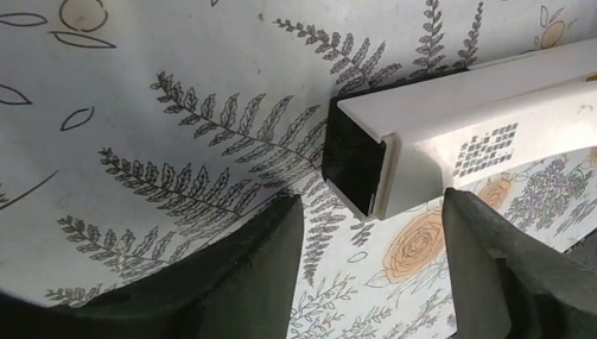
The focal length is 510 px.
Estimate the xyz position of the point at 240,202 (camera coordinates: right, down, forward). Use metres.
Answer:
(-0.015, 0.009, 0.143)

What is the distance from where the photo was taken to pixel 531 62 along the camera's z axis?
0.538 ft

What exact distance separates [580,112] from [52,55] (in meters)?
0.151

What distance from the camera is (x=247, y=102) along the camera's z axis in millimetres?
124

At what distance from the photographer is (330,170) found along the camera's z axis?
0.147 metres

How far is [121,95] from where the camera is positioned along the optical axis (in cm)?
10.8

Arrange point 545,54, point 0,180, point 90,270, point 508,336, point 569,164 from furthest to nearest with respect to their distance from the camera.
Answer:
point 569,164
point 545,54
point 90,270
point 0,180
point 508,336

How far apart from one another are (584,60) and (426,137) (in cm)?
8.6

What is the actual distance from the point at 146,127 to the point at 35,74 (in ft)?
0.079

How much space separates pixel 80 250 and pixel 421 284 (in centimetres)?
15.9

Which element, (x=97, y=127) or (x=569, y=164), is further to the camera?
(x=569, y=164)

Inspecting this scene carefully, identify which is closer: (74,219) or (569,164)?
(74,219)

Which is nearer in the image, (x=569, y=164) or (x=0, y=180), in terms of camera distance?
(x=0, y=180)

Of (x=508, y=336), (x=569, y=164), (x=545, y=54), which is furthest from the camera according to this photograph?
(x=569, y=164)

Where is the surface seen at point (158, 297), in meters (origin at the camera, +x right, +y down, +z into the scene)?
(-0.019, 0.018, 0.076)

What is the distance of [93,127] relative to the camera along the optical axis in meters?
0.109

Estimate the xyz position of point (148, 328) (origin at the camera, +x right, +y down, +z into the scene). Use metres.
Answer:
(-0.014, 0.015, 0.053)

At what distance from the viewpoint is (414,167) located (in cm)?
13.3

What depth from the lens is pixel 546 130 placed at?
15.6 centimetres

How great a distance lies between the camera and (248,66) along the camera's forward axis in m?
0.118

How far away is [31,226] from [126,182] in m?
0.020

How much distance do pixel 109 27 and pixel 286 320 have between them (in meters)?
0.075

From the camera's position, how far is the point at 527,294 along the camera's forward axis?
7.1 cm
